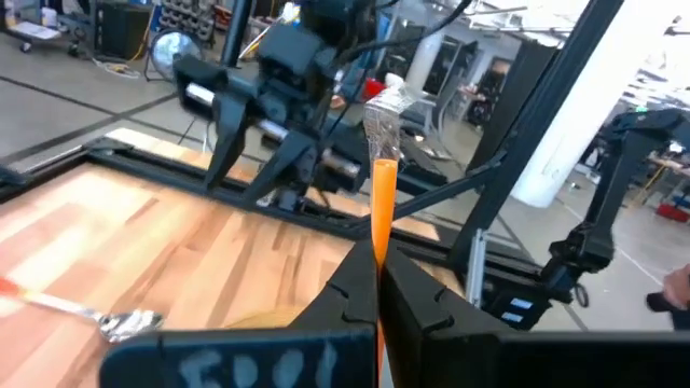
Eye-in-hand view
Please tell me whether the spot at pixel 493,43 or the spot at pixel 656,178 is farther from the camera.
(A) the spot at pixel 493,43
(B) the spot at pixel 656,178
Answer: B
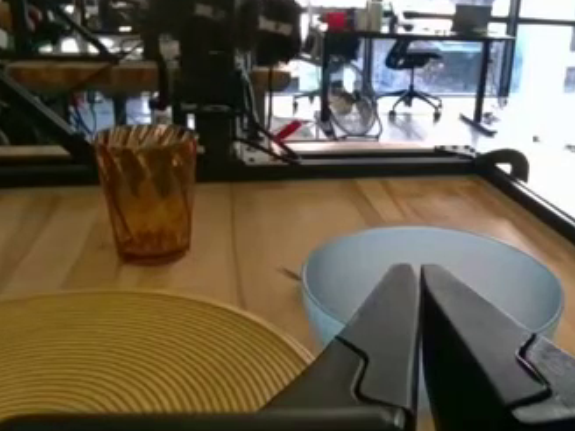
Please tell me whether the spot at pixel 207,351 or the spot at pixel 346,2 is farther from the camera.
(A) the spot at pixel 207,351
(B) the spot at pixel 346,2
Answer: B
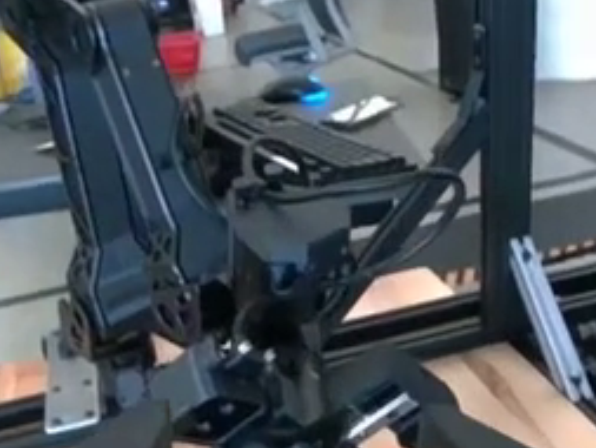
Please tell me whether the spot at pixel 554,135 or the spot at pixel 118,307 is farther from the camera.
(A) the spot at pixel 118,307
(B) the spot at pixel 554,135
Answer: B
